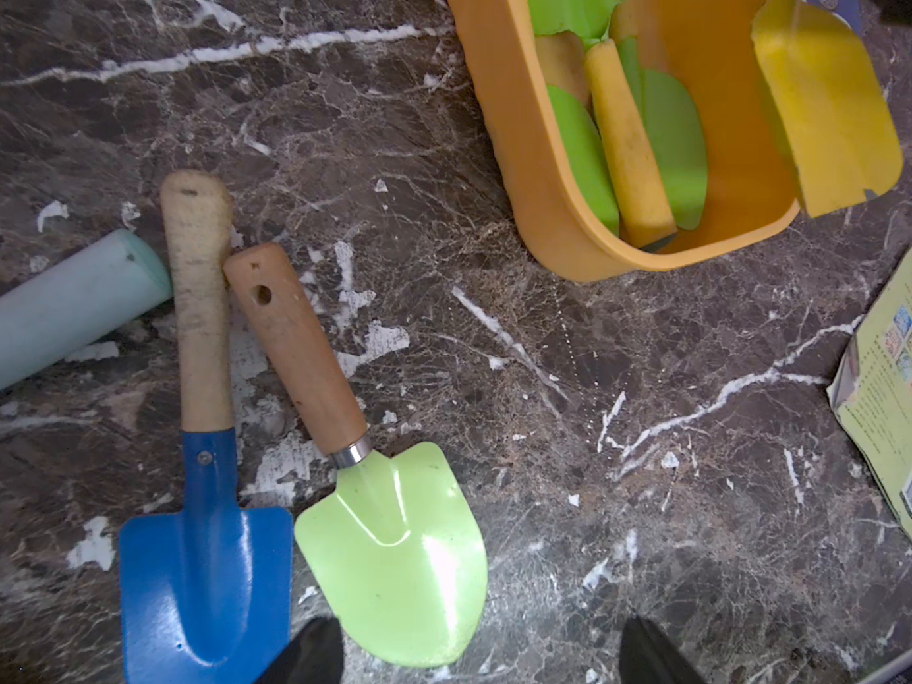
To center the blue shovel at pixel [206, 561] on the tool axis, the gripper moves 11 cm to the left and 5 cm down.
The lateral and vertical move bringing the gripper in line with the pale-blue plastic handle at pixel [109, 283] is 13 cm to the left and 5 cm up.
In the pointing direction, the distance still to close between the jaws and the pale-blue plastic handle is 9 cm.
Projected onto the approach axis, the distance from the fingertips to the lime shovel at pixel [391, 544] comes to 9 cm.
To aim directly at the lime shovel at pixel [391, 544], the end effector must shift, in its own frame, down.
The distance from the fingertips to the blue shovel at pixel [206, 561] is 13 cm.
